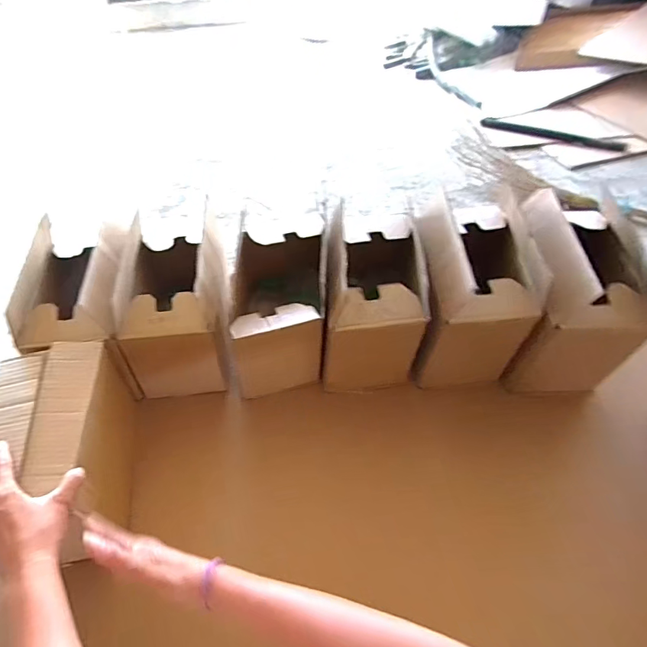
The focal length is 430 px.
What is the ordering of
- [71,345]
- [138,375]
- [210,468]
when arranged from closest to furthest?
1. [71,345]
2. [138,375]
3. [210,468]

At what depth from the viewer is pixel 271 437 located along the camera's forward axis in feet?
2.32

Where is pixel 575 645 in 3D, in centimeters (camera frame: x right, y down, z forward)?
(39.1, 51.6, 69.9)

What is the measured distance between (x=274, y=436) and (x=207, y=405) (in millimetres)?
124

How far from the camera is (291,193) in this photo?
2462mm

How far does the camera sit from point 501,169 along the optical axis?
7.892 ft

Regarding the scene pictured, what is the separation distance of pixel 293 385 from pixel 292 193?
1.95 meters

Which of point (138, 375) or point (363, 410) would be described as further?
point (363, 410)

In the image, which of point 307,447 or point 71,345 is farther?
point 307,447

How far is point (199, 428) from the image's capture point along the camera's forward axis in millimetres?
682

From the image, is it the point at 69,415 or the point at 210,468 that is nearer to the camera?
the point at 69,415

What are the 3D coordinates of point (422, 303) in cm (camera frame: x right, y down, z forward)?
(12.8, -2.2, 62.3)

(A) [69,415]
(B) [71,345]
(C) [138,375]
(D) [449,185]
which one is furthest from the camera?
(D) [449,185]

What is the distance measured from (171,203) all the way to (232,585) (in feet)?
7.12

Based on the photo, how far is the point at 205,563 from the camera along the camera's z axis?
14.20 inches

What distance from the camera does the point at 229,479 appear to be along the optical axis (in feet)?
2.27

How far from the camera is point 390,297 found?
614 mm

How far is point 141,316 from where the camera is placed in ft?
1.85

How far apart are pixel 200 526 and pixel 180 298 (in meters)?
0.39

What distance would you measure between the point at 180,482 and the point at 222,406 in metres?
0.15

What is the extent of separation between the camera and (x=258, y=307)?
0.74m

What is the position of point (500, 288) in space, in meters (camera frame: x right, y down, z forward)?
(0.228, -0.041, 0.626)

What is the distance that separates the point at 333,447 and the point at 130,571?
0.44 metres
